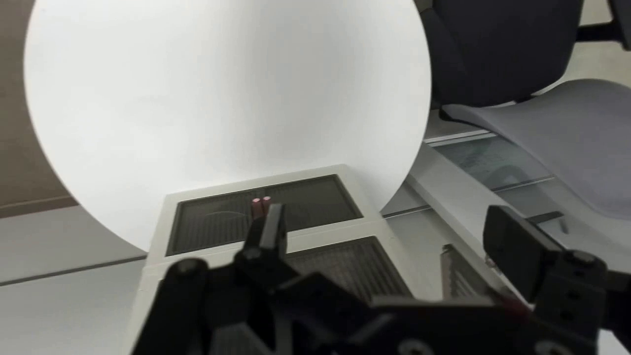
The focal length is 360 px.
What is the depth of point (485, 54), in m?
1.091
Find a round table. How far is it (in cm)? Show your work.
Location: (226, 89)
Endpoints: (34, 125), (425, 125)
Size in the image = 425 - 34 = 391 px
Physical size ≈ 86.4 cm
Distance from the camera = focal length · physical size / size in the image = 360 · 86.4 / 391 = 79.5 cm
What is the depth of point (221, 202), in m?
0.853
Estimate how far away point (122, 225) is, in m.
0.879
